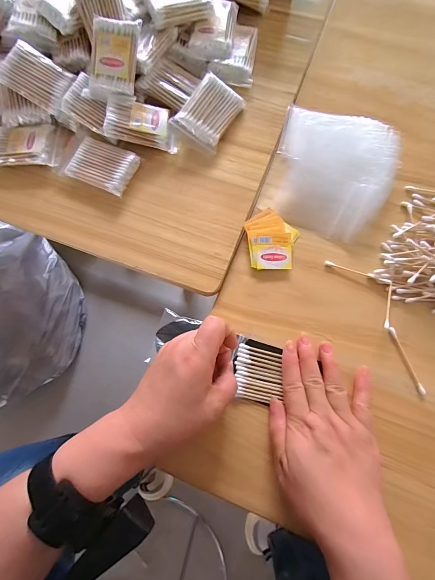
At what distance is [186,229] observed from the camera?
36.0 centimetres

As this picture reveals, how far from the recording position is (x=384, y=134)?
0.355 meters

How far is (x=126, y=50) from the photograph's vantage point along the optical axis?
1.138 feet

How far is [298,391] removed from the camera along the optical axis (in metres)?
0.295

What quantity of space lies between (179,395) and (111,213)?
0.234 m

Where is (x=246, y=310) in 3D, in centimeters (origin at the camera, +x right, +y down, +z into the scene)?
(3.2, 2.3, 33.6)

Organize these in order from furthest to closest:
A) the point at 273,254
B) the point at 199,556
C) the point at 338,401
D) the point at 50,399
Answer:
1. the point at 50,399
2. the point at 199,556
3. the point at 273,254
4. the point at 338,401

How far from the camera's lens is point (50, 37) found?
380 millimetres

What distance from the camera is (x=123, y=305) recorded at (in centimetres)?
91.5

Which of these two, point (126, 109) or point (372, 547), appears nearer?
point (372, 547)

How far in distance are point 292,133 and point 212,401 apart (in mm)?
325

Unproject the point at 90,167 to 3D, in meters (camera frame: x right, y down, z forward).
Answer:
(-0.155, -0.150, 0.368)

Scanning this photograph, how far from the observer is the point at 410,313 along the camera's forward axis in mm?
332

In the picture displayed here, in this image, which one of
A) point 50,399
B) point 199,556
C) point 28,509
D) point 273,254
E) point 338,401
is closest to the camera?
point 28,509

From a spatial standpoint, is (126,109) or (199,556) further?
(199,556)

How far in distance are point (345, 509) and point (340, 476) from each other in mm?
22

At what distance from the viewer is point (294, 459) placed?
26.4 centimetres

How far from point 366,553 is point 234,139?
0.425 m

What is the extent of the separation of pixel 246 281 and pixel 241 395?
12.3cm

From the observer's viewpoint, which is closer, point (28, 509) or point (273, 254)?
point (28, 509)

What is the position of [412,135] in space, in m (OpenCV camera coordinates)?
(0.249, -0.196, 0.384)

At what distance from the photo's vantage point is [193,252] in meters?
0.350

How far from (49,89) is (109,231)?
0.645ft
